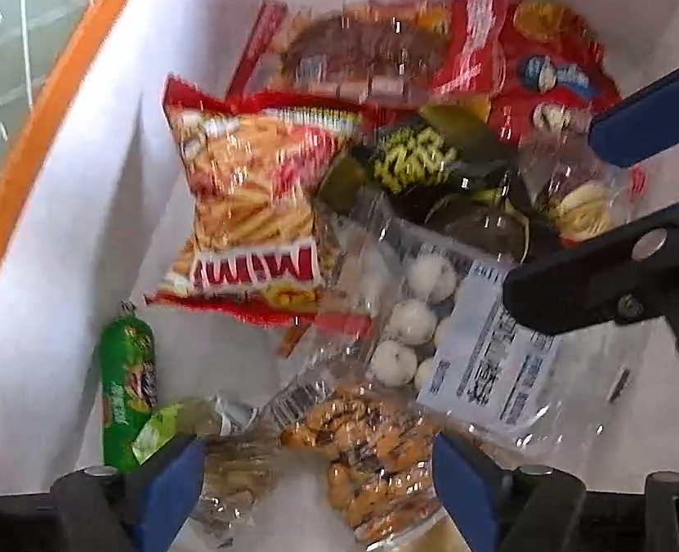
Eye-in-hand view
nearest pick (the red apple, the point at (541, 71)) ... not in the image
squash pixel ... not in frame
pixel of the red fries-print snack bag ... (257, 212)
